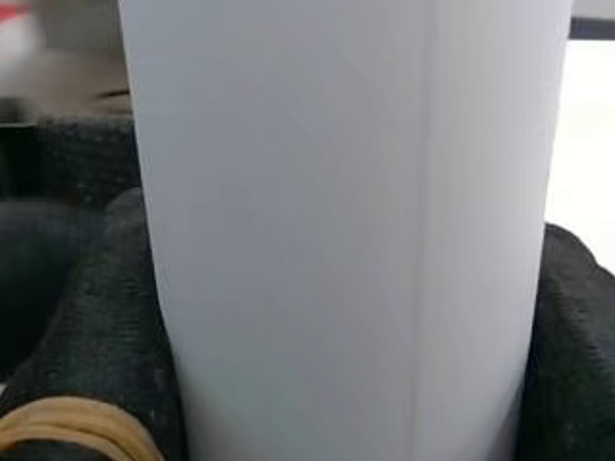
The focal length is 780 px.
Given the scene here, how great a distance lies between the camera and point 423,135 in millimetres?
57

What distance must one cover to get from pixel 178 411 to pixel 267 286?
16 millimetres

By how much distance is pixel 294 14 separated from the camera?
0.179ft

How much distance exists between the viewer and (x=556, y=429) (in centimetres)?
6.6

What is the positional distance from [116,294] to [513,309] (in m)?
0.034

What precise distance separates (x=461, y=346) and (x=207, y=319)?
0.021m

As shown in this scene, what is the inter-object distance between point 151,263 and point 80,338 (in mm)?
12

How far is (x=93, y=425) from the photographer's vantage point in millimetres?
57

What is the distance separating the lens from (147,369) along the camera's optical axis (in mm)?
64

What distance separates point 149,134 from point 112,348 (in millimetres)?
18

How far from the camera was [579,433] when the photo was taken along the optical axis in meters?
0.063

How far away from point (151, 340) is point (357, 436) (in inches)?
0.75

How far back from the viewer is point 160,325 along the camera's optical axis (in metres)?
0.069

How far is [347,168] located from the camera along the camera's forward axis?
57 mm

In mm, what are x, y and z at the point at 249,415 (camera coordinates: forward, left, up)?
(66, 5, -16)

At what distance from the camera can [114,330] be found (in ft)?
0.215

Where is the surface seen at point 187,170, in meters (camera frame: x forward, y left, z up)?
(0.060, 0.009, 0.005)

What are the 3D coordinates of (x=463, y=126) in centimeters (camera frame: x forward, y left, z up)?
(5.7, -1.1, 0.8)
